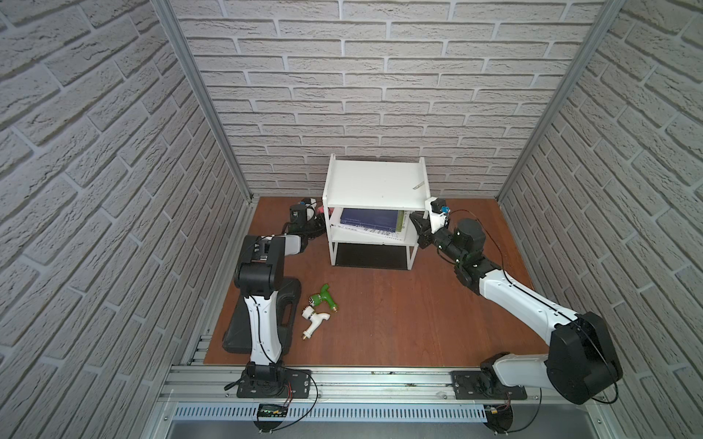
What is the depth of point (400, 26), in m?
0.748
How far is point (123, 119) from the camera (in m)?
0.598
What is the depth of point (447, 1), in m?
0.707
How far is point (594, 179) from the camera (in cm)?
76.5
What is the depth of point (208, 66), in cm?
83.2
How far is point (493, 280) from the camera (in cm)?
57.9
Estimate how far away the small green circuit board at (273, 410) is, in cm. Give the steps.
Edges: (258, 409), (288, 411)
Physical span ≈ 8.4 cm
Span in pixels = √((288 − 258)² + (411 − 409)²) = 30 px
Focal length ≈ 270 px
Distance from the camera = focal length × physical span ÷ span in pixels = 270 × 8.4 ÷ 30 = 75.6 cm
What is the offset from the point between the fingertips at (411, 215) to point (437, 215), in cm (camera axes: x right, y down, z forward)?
4.3, 0.4, -12.7
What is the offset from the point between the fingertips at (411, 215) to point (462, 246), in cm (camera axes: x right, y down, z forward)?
9.3, 7.9, -16.0
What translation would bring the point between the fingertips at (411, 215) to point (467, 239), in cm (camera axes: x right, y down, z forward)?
9.6, 6.2, -17.9
